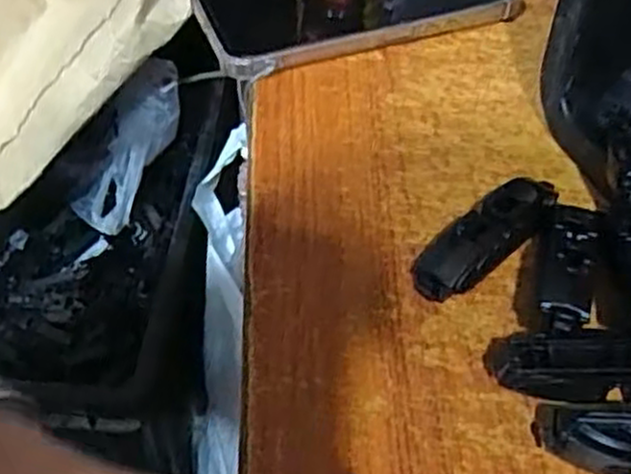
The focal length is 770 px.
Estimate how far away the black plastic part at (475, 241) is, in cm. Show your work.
Opposite edges: (417, 294), (547, 182)
Real size ~ 6.6 cm
Apparent size = sqrt((547 - 417)**2 + (294 - 182)**2) = 172 px
Distance from the camera = focal length * real size / apparent size = 770 * 6.6 / 172 = 29.5 cm
